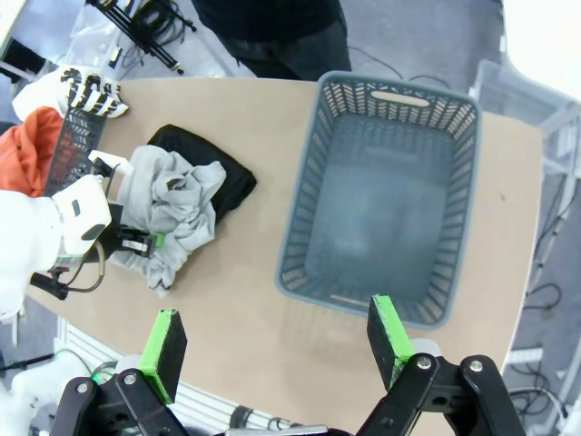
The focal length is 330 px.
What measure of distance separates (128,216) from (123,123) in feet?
0.848

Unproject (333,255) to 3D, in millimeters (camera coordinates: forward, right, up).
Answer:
(517, 67, -44)

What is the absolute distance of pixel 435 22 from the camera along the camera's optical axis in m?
1.324

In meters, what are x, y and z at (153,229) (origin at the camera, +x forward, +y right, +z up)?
(0.514, -0.226, -0.003)

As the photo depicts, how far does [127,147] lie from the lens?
634mm

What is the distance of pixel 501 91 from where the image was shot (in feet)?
3.772

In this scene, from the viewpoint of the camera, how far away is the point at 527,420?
1115mm

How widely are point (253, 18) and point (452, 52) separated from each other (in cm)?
121.1

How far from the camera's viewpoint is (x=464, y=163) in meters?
0.409

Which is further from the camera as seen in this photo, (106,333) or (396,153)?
(106,333)

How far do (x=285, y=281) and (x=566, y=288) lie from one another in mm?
1478

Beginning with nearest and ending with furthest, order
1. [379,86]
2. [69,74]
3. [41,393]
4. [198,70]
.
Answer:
[379,86] < [69,74] < [41,393] < [198,70]

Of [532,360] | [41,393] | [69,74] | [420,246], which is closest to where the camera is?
[420,246]

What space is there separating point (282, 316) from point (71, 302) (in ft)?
1.748

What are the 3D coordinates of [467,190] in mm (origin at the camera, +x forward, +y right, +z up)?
(369, 220, 47)

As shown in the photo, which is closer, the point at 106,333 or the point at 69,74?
the point at 69,74

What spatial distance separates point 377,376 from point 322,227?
26.3 centimetres

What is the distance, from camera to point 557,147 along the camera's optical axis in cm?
114.0

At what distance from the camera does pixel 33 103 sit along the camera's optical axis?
1.866 ft

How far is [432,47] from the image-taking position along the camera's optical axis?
1327 millimetres

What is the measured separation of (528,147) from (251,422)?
2.668 ft

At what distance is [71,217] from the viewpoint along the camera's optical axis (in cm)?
31.3

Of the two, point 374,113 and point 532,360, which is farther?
point 532,360
